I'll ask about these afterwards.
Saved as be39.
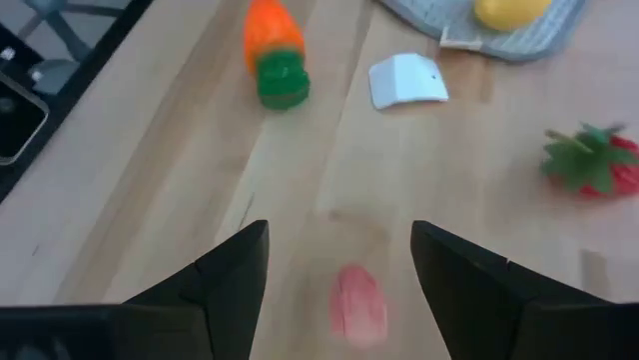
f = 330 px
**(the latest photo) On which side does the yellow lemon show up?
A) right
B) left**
A) right

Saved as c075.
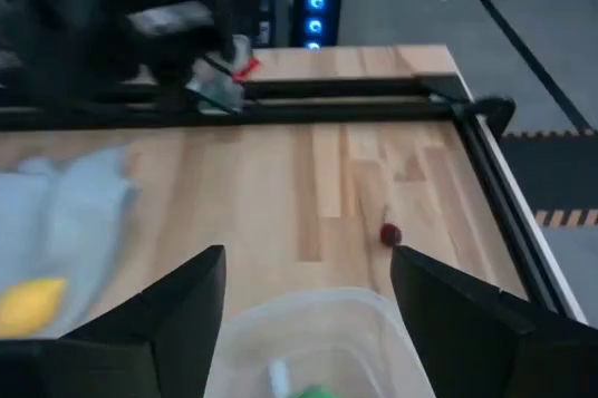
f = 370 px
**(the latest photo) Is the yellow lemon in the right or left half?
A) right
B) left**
B) left

